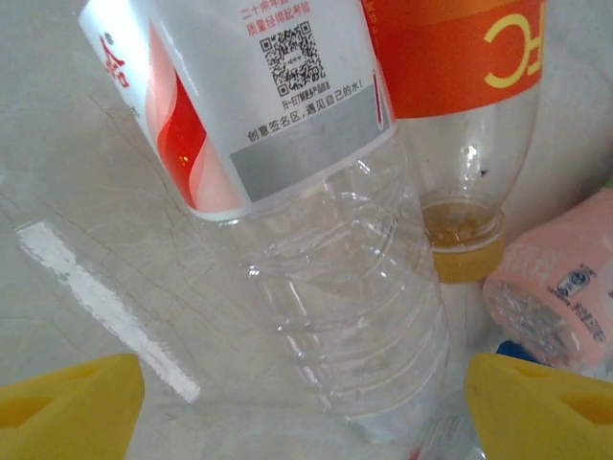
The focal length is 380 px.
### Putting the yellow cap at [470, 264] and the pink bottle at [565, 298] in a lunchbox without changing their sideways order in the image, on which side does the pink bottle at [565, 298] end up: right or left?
Right

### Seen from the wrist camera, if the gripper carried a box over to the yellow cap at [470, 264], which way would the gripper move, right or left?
Right

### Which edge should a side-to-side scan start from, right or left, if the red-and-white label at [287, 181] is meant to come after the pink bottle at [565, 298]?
Right

